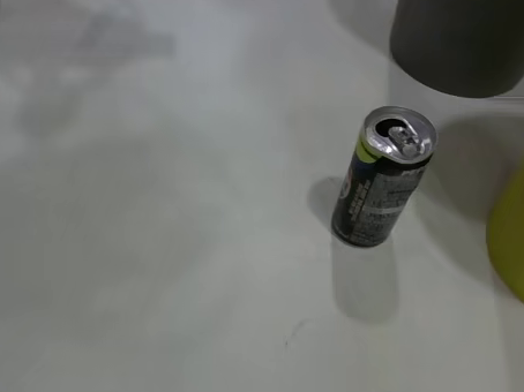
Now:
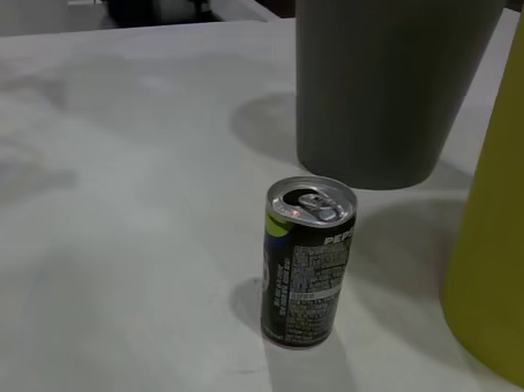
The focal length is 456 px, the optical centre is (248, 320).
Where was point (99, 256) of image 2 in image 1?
[199, 136]
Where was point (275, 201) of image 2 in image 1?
[368, 129]
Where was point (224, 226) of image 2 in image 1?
[310, 119]
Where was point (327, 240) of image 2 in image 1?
[404, 172]
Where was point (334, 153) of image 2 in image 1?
[427, 53]
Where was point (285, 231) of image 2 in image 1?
[373, 159]
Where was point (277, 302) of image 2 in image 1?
[351, 211]
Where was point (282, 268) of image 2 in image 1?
[362, 186]
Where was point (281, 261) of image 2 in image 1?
[362, 181]
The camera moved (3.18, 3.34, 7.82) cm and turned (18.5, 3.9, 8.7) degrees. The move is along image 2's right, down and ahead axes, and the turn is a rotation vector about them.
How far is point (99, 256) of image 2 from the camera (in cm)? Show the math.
In image 1: (199, 136)
Lens distortion: small
With the camera's turn undone = (199, 136) rotated by (-18.5, -3.9, -8.7) degrees = (157, 302)
Shift in x = 157 - 99 = 58 px
Pixels from centre = 157 - 248 = -91 px
Depth = (focal length × move right - pixels from centre × move ahead) / shift = (456 × 3.18 - (-91) × 7.82) / 58 = (1450.08 - (-711.62)) / 58 = 2161.7 / 58 = 37.3 cm
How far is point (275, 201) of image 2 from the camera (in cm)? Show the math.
In image 1: (368, 129)
Lens distortion: small
With the camera's turn undone = (368, 129) rotated by (-18.5, -3.9, -8.7) degrees = (310, 275)
Shift in y = 275 - 201 = 74 px
Pixels from centre = 275 - 320 = -45 px
Depth = (focal length × move down - pixels from centre × move ahead) / shift = (456 × 3.34 - (-45) × 7.82) / 74 = (1523.04 - (-351.9)) / 74 = 1874.94 / 74 = 25.3 cm
